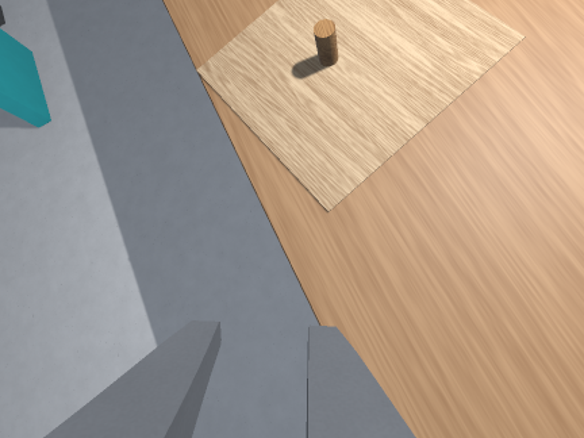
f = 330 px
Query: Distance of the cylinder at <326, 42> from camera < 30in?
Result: Yep.
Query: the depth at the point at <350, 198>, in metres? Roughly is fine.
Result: Its depth is about 0.37m.
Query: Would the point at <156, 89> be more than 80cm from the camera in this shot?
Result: Yep.
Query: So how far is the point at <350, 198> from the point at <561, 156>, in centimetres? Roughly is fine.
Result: 23cm
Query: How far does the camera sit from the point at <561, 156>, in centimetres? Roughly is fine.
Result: It's 34cm away.
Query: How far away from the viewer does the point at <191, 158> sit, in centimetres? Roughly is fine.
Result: It's 131cm away.
